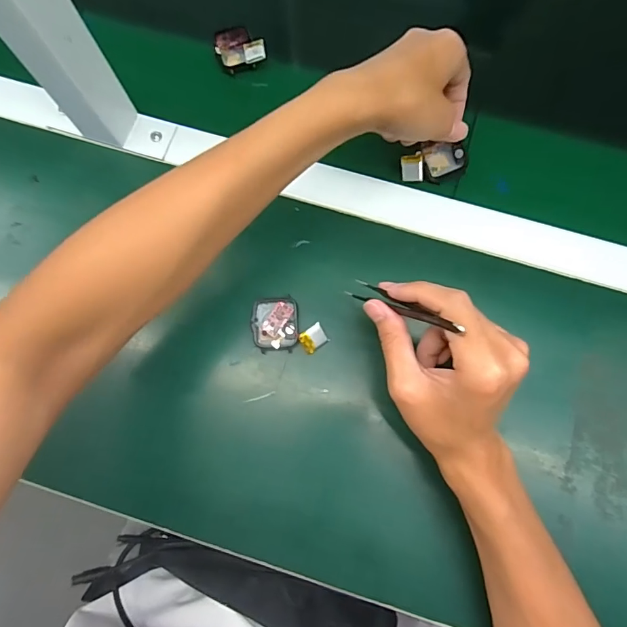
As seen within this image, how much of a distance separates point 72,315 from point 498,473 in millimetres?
283

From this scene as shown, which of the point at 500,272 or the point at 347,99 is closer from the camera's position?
the point at 347,99

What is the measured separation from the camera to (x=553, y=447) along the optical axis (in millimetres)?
340

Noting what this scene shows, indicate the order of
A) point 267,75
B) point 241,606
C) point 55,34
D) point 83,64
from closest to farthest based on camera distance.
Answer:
1. point 55,34
2. point 83,64
3. point 241,606
4. point 267,75

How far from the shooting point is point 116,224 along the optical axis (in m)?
0.238

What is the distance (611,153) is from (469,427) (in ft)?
0.892

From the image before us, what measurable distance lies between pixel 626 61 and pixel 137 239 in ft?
4.570

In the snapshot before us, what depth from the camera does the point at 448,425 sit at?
0.271 metres

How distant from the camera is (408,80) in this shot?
0.928 ft

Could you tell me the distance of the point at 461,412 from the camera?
0.873 feet

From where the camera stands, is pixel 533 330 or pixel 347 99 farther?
pixel 533 330

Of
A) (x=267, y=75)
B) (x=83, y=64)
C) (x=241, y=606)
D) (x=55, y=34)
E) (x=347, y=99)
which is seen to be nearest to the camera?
(x=347, y=99)

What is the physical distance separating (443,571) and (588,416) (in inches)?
6.73

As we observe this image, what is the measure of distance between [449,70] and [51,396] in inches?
13.03

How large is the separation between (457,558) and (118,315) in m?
0.292

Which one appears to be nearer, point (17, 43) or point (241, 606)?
point (17, 43)

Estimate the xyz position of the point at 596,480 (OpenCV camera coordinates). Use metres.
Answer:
(0.224, 0.133, 0.329)

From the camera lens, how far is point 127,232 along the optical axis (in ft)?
0.781

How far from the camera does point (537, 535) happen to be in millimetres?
282

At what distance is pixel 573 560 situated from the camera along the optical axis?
320 millimetres

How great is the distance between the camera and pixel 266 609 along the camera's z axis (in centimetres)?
39.1

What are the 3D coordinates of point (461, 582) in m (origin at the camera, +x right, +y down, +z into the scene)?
(0.110, 0.199, 0.303)

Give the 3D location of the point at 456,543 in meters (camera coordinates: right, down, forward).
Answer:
(0.108, 0.174, 0.311)
